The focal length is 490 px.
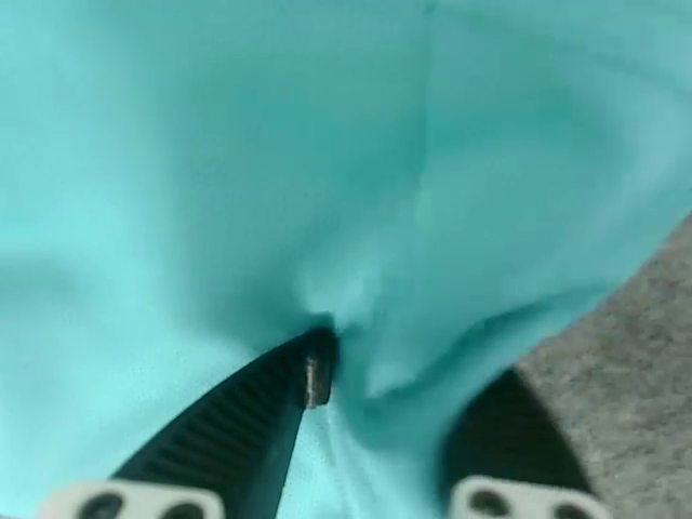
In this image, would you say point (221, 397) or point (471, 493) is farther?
point (221, 397)

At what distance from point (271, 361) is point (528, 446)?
5.7 cm

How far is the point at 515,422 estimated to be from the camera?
0.307 feet

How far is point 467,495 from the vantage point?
75 millimetres

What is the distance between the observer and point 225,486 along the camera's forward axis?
0.080m

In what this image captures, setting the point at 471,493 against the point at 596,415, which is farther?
the point at 596,415

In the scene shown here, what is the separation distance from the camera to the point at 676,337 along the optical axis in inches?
4.46

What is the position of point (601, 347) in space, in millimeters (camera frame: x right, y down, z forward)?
(57, 20, 114)

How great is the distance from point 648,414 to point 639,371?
1.7 cm

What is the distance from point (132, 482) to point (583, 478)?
0.241 feet

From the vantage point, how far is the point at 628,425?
12.8 centimetres

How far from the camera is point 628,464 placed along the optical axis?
13.6 centimetres

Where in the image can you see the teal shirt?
(217, 162)

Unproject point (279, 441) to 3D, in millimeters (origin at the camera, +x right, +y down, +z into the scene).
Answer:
(-15, 36, 97)

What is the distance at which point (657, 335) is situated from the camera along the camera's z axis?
113 mm

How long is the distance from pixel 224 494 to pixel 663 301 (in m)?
0.099

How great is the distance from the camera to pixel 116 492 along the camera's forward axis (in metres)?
0.071

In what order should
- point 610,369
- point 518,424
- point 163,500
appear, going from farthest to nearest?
point 610,369 → point 518,424 → point 163,500
